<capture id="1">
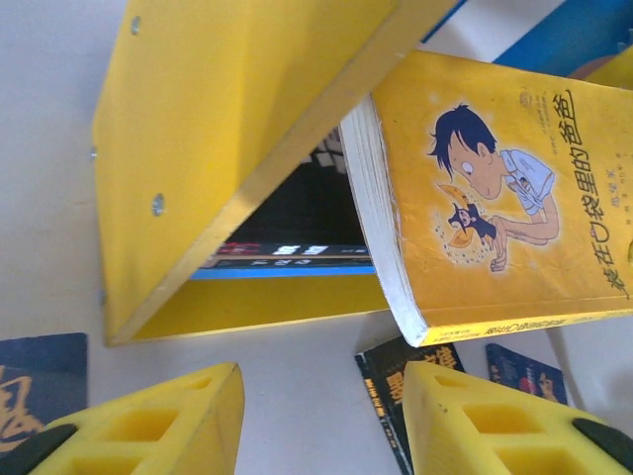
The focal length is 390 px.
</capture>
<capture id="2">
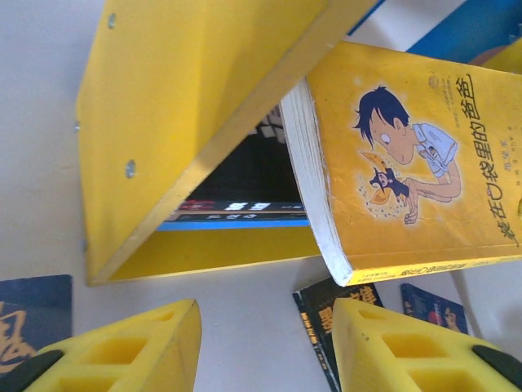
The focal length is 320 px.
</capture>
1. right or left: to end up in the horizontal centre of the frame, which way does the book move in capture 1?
Left
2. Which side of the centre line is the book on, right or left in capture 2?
Right
